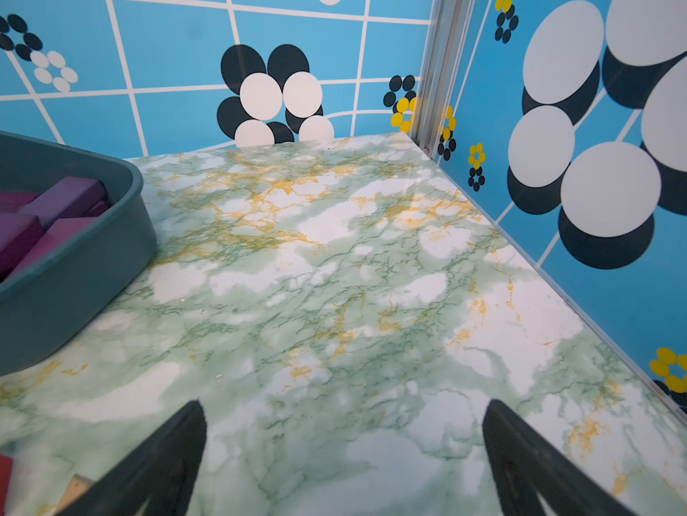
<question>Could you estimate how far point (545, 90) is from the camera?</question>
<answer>30 cm</answer>
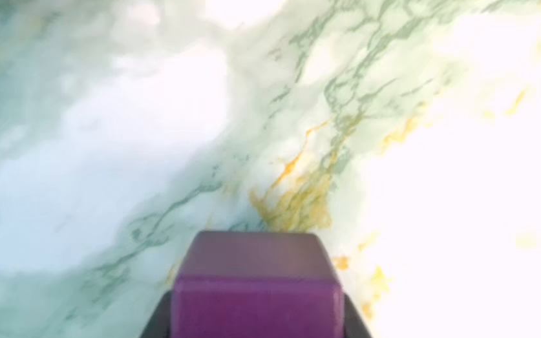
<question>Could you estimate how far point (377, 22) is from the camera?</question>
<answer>11 cm</answer>
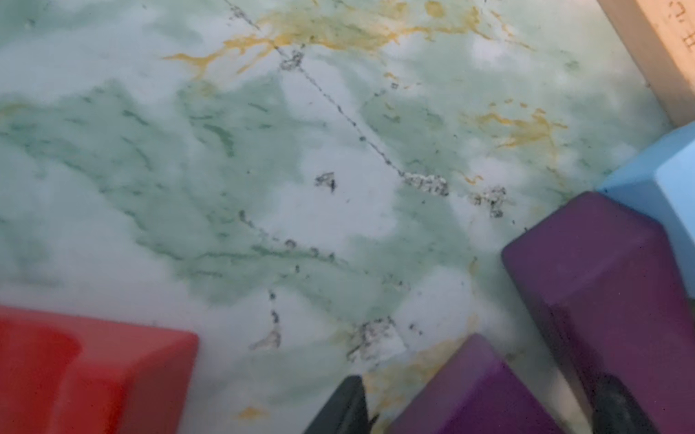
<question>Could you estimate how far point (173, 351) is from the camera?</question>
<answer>10 cm</answer>
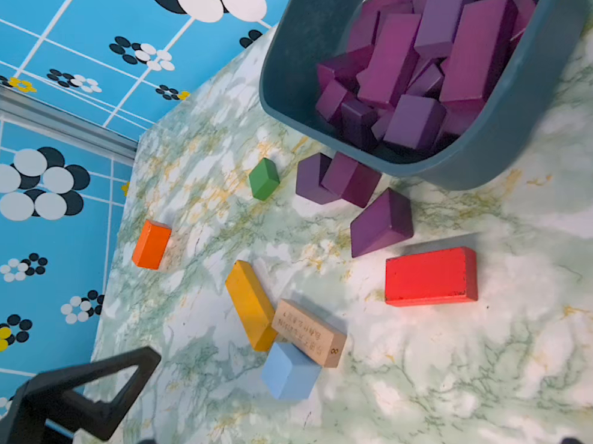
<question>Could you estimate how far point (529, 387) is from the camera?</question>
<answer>19 cm</answer>
